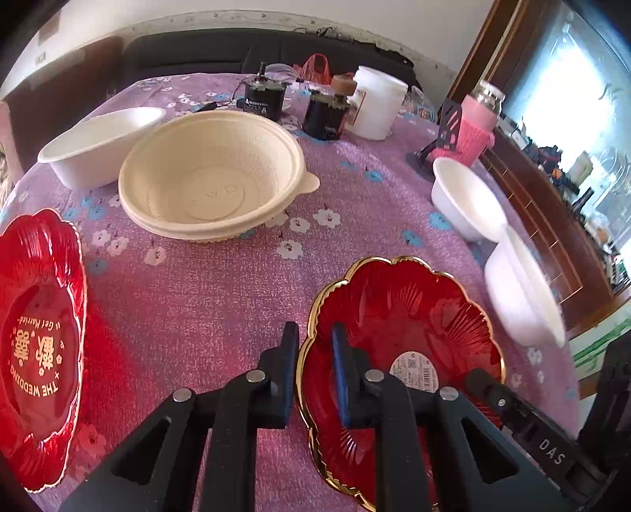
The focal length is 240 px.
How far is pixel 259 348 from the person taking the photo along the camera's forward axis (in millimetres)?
139

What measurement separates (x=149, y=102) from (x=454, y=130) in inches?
20.53

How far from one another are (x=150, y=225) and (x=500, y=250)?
28.9cm

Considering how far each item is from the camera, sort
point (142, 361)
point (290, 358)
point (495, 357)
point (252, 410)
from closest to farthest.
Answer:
point (252, 410) < point (290, 358) < point (142, 361) < point (495, 357)

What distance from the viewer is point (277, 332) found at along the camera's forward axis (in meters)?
0.149

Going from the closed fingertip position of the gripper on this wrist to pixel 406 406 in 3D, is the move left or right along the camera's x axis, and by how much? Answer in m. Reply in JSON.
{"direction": "right", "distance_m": 0.028}

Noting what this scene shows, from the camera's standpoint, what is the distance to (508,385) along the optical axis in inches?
6.35

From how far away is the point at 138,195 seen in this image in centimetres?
13.8

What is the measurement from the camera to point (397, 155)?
1.091 feet

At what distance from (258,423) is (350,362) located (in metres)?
0.041

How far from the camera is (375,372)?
0.261 feet

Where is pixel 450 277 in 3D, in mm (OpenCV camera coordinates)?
(102, 9, 163)

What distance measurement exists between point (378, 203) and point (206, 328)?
7.96 inches

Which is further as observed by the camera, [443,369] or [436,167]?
[436,167]

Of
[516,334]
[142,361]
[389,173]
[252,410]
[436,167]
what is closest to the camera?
[252,410]

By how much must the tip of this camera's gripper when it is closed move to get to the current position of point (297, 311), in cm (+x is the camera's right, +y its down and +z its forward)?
(-1.1, -0.4, 2.9)

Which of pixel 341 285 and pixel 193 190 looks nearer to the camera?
pixel 341 285

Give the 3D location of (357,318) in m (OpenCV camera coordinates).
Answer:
(0.026, 0.032, 0.147)

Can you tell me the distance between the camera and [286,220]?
0.201m

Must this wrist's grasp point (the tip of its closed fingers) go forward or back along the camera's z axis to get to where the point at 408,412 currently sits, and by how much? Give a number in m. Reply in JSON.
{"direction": "back", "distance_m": 0.072}

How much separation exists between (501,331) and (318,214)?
22.9 cm

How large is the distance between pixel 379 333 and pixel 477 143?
362mm

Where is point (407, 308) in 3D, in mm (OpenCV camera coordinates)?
(67, 31, 165)

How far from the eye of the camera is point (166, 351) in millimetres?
122

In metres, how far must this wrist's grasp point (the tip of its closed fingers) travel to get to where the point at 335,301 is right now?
0.019

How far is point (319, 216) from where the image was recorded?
21.4 centimetres

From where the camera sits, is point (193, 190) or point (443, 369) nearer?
point (443, 369)
